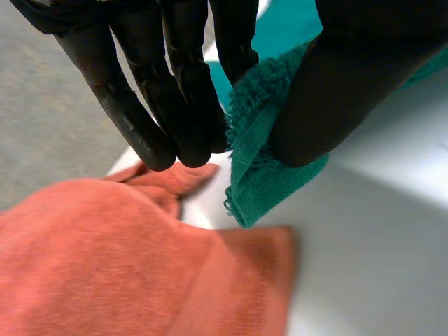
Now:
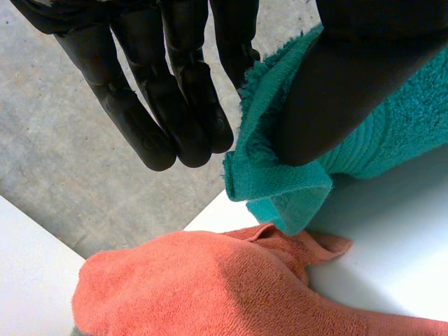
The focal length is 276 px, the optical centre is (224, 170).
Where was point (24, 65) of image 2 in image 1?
out of view
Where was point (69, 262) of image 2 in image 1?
out of view
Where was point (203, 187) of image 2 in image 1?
[115, 135]
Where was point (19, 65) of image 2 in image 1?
out of view
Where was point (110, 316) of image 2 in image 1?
out of view
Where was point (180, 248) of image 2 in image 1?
[52, 198]
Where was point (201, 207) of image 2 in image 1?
[117, 156]
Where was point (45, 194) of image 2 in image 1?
out of view
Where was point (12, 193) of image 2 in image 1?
out of view
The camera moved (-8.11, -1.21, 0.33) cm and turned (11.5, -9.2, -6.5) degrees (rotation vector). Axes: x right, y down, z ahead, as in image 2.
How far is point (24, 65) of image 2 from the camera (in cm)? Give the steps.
In image 1: out of view, so can't triangulate
Estimated depth ≈ 47.3 cm
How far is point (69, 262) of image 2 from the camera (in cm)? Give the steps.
In image 1: out of view, so can't triangulate
Estimated depth ≈ 51.6 cm
